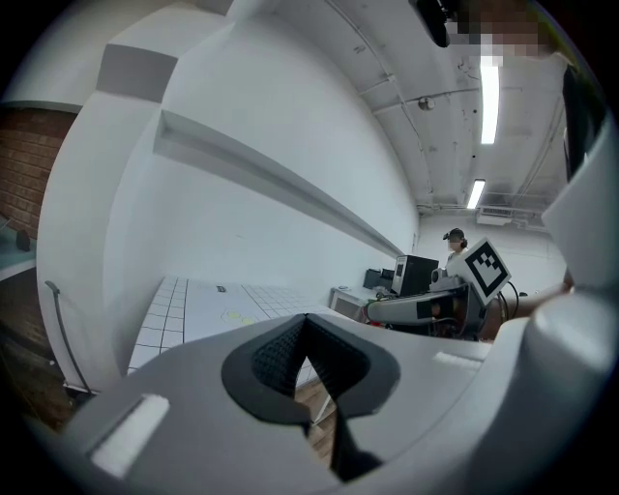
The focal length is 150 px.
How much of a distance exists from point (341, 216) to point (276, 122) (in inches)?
38.04

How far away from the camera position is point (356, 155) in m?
1.244

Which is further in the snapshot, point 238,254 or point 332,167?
point 332,167

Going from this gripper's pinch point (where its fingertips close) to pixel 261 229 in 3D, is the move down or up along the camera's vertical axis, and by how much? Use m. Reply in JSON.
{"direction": "up", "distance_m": 0.149}

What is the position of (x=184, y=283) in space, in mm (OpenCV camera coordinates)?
(-574, 179, 546)

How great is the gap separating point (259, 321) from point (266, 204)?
0.664 metres

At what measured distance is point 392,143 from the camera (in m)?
2.011

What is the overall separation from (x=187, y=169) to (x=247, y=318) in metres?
0.744

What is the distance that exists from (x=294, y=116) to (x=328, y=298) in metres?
1.521

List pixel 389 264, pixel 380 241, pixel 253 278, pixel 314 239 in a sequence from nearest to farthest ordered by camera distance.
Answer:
pixel 253 278
pixel 314 239
pixel 380 241
pixel 389 264

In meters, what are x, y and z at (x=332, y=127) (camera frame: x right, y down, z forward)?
(0.192, -0.955, 0.983)

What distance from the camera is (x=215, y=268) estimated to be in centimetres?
71.0

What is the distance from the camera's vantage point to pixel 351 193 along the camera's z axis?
1.226 m

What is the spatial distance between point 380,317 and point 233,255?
0.801 metres

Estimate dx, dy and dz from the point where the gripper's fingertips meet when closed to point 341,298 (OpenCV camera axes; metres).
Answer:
(0.316, 0.460, 1.236)

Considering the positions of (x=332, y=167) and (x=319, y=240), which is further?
(x=319, y=240)

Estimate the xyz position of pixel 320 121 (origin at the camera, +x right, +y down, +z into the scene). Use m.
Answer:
(0.091, -0.926, 0.895)

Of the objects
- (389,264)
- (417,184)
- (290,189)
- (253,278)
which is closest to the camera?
(253,278)

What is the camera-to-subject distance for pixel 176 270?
577mm

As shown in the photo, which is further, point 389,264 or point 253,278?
point 389,264

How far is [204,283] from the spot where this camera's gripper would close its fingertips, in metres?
0.764

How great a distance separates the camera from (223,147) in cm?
61.9

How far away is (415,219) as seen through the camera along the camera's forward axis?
362.4 centimetres

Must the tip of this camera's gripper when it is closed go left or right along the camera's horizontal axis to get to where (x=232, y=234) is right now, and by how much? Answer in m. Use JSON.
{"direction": "left", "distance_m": 0.427}

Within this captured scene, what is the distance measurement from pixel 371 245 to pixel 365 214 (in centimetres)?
65.6

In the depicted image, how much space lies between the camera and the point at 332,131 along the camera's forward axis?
989 millimetres

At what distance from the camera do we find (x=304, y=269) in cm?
113.8
